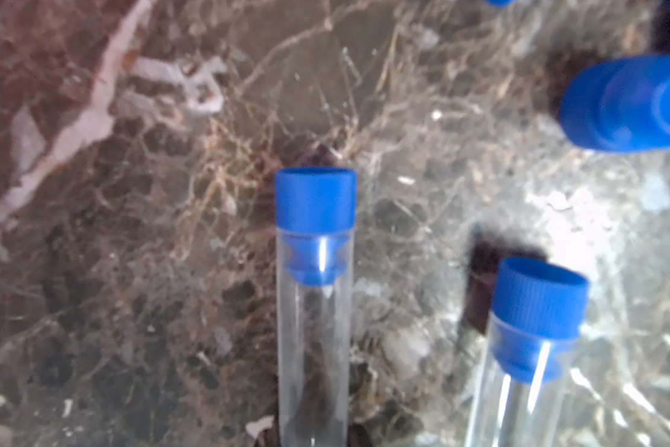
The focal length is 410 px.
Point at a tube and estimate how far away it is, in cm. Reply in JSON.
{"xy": [541, 292], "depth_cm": 7.3}
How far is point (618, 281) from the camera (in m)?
0.085
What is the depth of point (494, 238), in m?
0.086
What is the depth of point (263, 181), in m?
0.089
